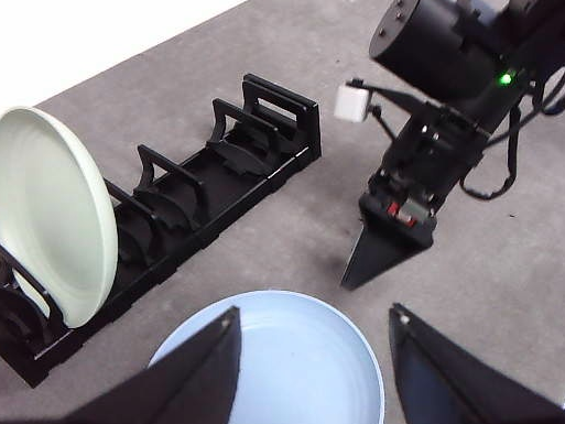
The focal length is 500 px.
Need depth of the surface at 327,10 from the camera.
A) 46.2cm
B) 92.3cm
C) 184.4cm
D) 23.1cm
-> B
From the camera, how far is the surface at 556,199?
A) 34.3cm
B) 54.6cm
-> B
What's the depth to the surface at 362,214?
A) 15.4cm
B) 41.4cm
C) 9.4cm
D) 25.3cm
-> B
Distance, the surface at 556,199 to the surface at 362,214?
A) 17.7cm
B) 11.4cm
C) 42.6cm
D) 27.5cm
-> D
distance from camera to the surface at 249,167?
A) 117.9cm
B) 30.9cm
C) 60.4cm
-> C
